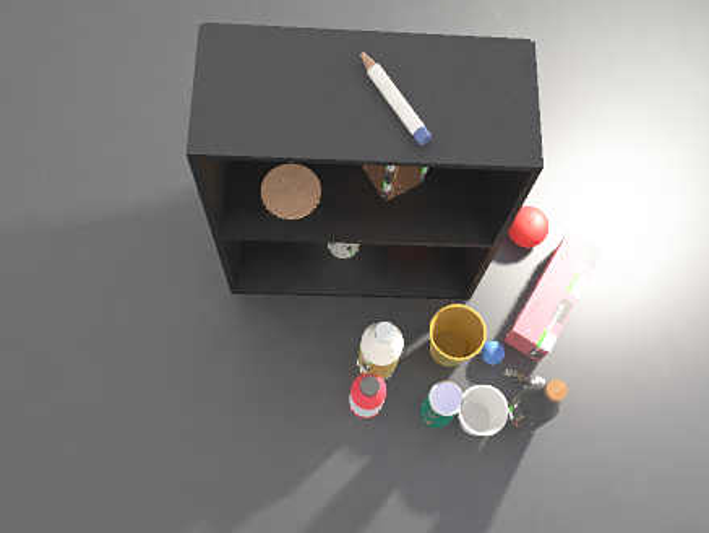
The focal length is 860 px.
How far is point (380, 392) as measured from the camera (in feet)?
4.352

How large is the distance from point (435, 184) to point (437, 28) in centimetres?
54.0

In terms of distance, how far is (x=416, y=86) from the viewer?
102.0 centimetres

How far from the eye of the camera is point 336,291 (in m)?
1.479

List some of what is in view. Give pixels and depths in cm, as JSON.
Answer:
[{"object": "cup", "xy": [482, 410], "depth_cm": 142.8}, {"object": "can", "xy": [442, 405], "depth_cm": 129.8}, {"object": "marker", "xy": [396, 99], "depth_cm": 99.4}]

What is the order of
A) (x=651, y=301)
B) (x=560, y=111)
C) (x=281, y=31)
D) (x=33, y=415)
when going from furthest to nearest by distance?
(x=560, y=111) > (x=651, y=301) > (x=33, y=415) > (x=281, y=31)

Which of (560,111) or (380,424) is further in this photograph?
(560,111)

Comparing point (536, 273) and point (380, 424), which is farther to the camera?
point (536, 273)

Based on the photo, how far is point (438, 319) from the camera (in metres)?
1.396

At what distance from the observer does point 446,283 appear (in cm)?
149.1

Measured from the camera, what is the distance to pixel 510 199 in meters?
1.123

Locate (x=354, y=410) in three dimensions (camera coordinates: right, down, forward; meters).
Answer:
(0.001, 0.232, 1.399)

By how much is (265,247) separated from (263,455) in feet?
1.152

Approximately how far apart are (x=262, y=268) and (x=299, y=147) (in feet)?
1.731

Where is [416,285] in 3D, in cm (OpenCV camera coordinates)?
(10.7, 3.2, 148.8)

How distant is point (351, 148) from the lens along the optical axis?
0.990m

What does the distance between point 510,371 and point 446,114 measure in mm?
573

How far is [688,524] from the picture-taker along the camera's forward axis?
138.3 cm
